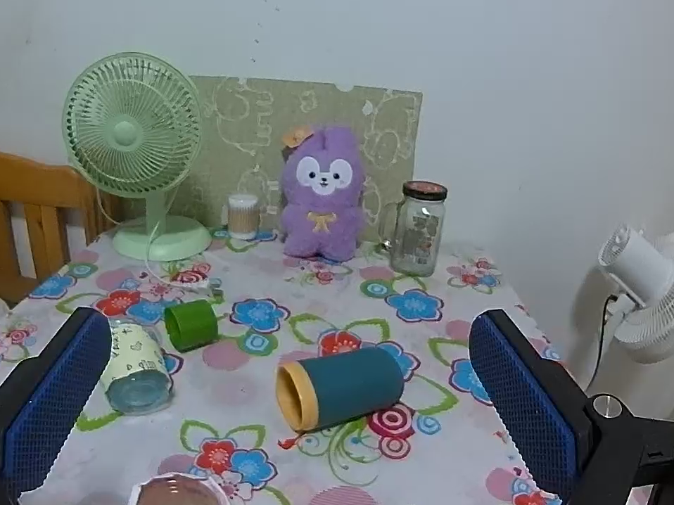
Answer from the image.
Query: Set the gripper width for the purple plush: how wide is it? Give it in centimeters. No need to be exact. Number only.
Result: 13
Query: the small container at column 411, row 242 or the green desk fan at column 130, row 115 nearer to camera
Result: green desk fan
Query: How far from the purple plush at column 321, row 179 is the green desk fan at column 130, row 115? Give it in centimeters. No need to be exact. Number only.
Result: 32
